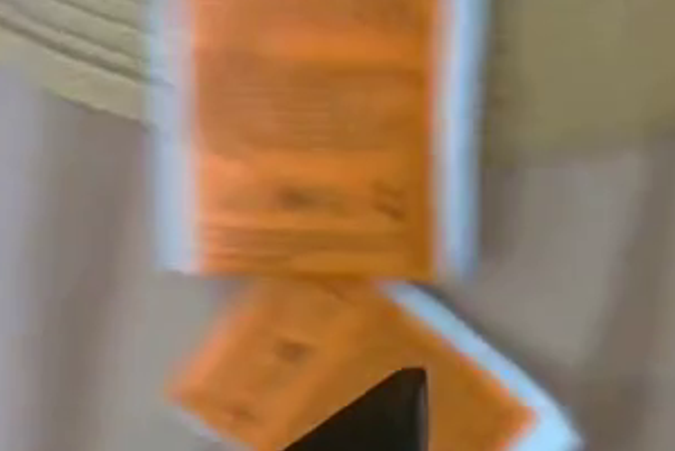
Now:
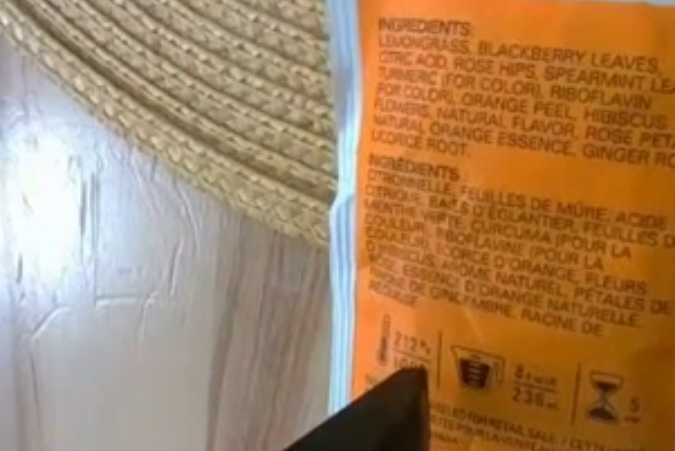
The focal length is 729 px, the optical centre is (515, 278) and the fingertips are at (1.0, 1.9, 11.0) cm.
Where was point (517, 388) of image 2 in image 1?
[319, 206]
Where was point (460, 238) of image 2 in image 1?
[267, 104]
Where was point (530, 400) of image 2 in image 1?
[329, 213]
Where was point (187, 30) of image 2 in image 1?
out of view
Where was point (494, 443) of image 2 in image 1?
[302, 253]
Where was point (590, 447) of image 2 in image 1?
[375, 241]
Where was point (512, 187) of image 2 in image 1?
[303, 64]
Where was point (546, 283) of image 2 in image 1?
[335, 129]
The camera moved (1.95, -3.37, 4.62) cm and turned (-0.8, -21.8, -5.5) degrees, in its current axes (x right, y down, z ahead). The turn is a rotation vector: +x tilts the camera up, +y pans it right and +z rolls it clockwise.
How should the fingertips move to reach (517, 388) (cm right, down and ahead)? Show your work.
Match in image 1: (319, 206)
Lens distortion: small
Without the rotation = (319, 206) rotated by (0.8, 21.8, 5.5) degrees = (609, 193)
Shift in y = 193 - 388 = -195 px
Pixels from centre = 193 - 278 = -85 px
Depth = (focal length * move down - pixels from centre * move ahead) / shift = (729 * (-3.37) - (-85) * 4.62) / (-195) = (-2456.73 - (-392.7)) / (-195) = -2064.03 / (-195) = 10.6 cm
Right of the camera = (x - centre x) * depth / focal length = (517 - 515) * 10.6 / 729 = 0.0 cm
Down from the camera = (y - centre y) * depth / focal length = (388 - 278) * 10.6 / 729 = 1.6 cm
From the fingertips = (right, down, depth) - fingertips = (0.0, 1.6, 10.6) - (1.0, 1.9, 11.0) = (-1.0, -0.3, -0.4) cm
Between the fingers? yes
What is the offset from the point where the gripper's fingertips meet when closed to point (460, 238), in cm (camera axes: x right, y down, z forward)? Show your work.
Match in image 1: (267, 104)
Lens distortion: small
Without the rotation = (267, 104) rotated by (0.8, 21.8, 5.5) degrees = (570, 93)
Shift in y = 93 - 238 = -145 px
Pixels from centre = 93 - 278 = -185 px
Depth = (focal length * move down - pixels from centre * move ahead) / shift = (729 * (-3.37) - (-185) * 4.62) / (-145) = (-2456.73 - (-854.7)) / (-145) = -1602.03 / (-145) = 11.0 cm
Right of the camera = (x - centre x) * depth / focal length = (460 - 515) * 11.0 / 729 = -0.8 cm
Down from the camera = (y - centre y) * depth / focal length = (238 - 278) * 11.0 / 729 = -0.6 cm
From the fingertips = (right, down, depth) - fingertips = (-0.8, -0.6, 11.0) - (1.0, 1.9, 11.0) = (-1.8, -2.5, 0.0) cm
Between the fingers? no
